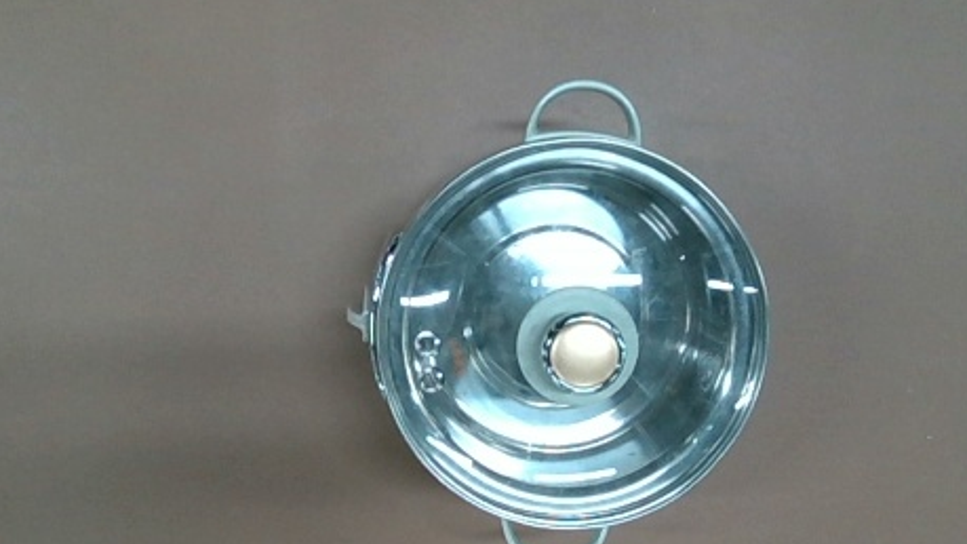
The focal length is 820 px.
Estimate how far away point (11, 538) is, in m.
0.637
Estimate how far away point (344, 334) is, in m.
0.626
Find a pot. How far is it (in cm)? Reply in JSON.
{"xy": [561, 319], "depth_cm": 45.3}
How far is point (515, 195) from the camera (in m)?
0.547
